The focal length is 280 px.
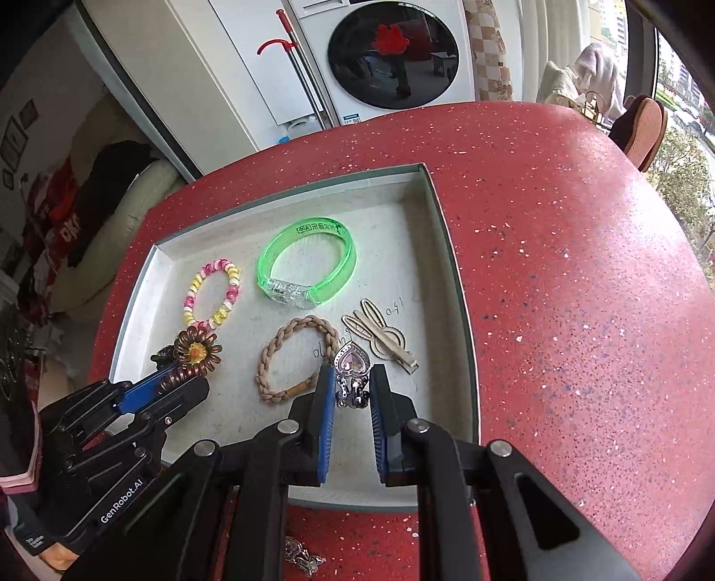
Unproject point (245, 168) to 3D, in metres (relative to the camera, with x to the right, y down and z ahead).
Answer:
(-0.145, -0.190, 0.327)

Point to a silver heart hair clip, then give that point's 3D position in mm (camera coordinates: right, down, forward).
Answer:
(352, 366), at (1, 30, 132)

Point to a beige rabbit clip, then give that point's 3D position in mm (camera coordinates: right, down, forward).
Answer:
(384,335), at (19, 17, 154)

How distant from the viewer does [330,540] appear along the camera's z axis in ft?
0.37

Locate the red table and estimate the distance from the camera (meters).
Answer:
(581, 267), 0.140 meters

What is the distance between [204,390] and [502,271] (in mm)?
206

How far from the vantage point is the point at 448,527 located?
0.04 m

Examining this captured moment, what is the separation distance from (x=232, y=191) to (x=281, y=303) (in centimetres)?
20.8

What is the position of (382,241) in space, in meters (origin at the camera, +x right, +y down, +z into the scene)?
(0.023, -0.046, 0.191)

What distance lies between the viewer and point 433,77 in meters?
0.75

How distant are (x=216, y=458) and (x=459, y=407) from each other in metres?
0.11

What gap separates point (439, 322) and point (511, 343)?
4.6 centimetres

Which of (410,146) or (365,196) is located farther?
(410,146)

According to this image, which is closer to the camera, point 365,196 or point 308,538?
point 308,538

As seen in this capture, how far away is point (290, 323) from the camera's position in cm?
17.3

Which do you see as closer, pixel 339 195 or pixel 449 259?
pixel 449 259

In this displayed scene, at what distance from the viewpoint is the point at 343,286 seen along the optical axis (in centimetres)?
18.2

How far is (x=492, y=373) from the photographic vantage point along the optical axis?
13.4 cm

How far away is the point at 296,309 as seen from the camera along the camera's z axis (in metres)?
0.18

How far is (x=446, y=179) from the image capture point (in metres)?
0.21
